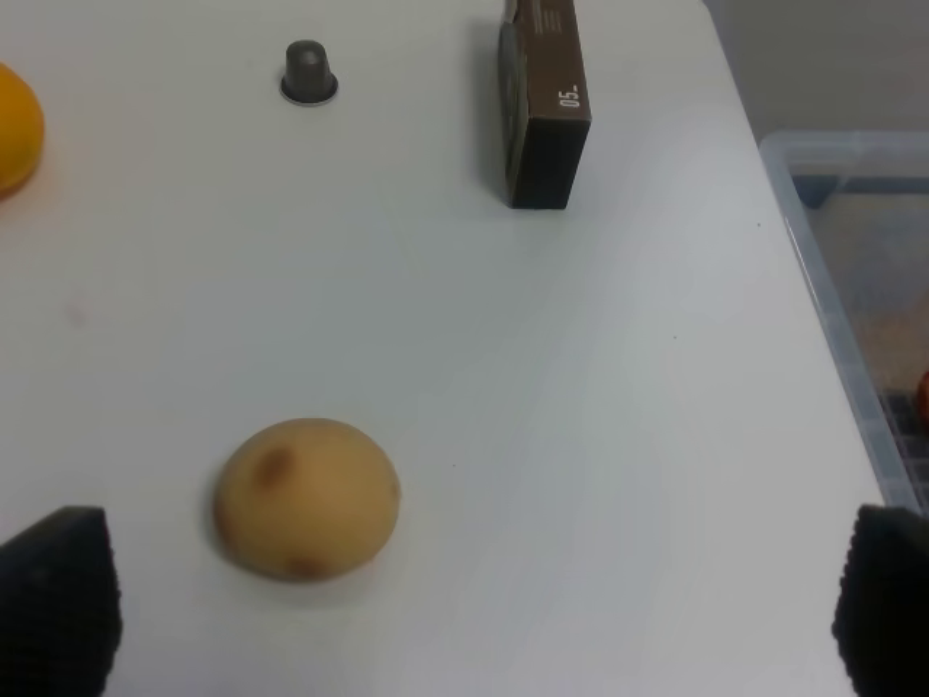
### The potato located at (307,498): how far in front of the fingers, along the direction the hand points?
Approximately 19.5 centimeters

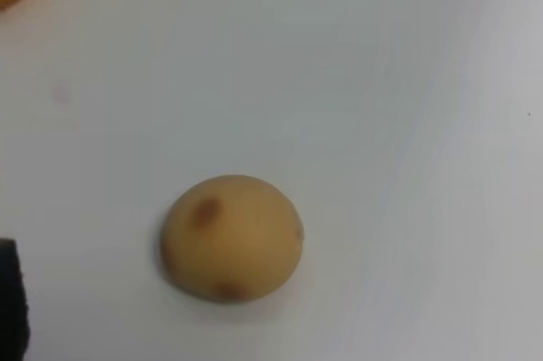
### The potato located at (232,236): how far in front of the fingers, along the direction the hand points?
Approximately 19.9 centimeters

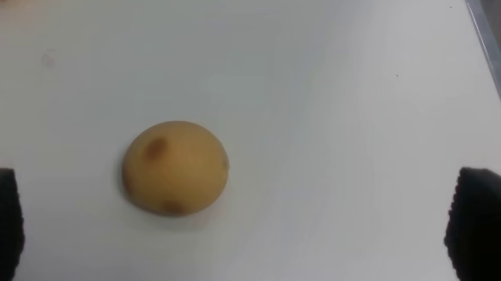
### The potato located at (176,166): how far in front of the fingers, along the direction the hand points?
Approximately 19.9 centimeters

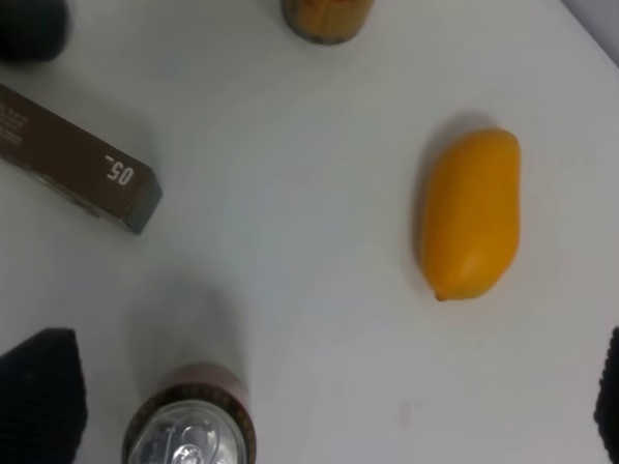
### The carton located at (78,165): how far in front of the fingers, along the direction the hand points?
Approximately 24.0 centimeters

